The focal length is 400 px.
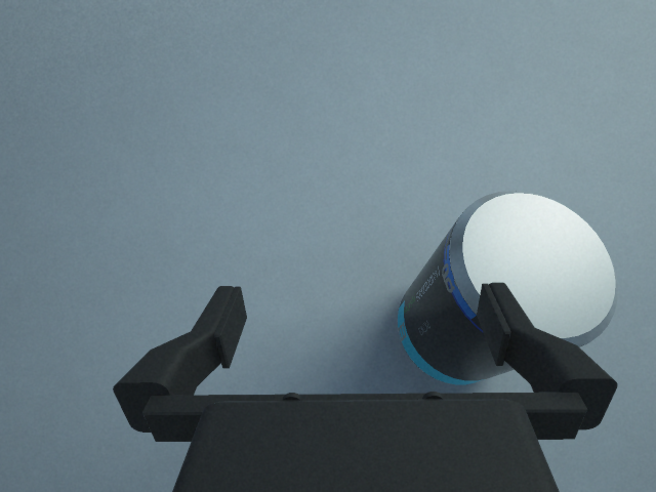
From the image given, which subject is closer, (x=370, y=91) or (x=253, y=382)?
(x=253, y=382)

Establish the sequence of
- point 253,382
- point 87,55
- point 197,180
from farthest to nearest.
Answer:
1. point 87,55
2. point 197,180
3. point 253,382

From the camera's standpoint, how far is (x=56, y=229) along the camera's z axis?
0.904 ft

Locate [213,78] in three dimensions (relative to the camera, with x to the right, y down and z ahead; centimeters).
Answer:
(-9.5, -14.0, 34.4)

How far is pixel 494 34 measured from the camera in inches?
15.67

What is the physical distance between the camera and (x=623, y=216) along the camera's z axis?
1.015 ft

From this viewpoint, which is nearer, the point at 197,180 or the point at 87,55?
the point at 197,180

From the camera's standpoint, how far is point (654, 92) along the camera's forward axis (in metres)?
0.377

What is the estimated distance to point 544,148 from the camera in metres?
0.336

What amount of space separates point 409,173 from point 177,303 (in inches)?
7.57

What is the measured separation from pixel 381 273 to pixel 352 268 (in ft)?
0.068

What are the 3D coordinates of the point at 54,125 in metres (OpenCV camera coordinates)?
(-0.202, -0.089, 0.312)

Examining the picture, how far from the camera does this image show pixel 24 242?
0.270 meters

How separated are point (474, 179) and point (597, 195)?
105 mm

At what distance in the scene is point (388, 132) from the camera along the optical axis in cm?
33.1

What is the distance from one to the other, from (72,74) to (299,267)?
0.247m

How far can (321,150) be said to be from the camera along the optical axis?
1.045 ft
